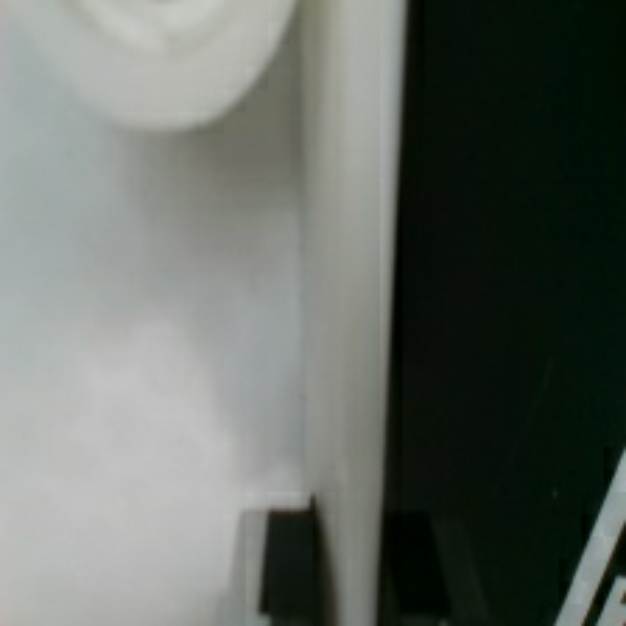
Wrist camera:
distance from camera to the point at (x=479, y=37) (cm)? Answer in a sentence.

The point at (x=479, y=37) sits 8.4 cm from the camera.

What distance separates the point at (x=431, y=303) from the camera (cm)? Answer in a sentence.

The distance from the camera to the point at (x=431, y=303) is 9.7 cm.

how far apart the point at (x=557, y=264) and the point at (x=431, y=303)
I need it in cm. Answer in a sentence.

The direct distance between the point at (x=557, y=264) and the point at (x=431, y=303) works out to 3.1 cm.

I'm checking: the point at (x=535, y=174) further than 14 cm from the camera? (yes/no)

No.

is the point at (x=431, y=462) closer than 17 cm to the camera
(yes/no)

Yes.

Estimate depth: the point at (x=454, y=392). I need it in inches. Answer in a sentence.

From the lens, the point at (x=454, y=392) is about 4.1 in away.

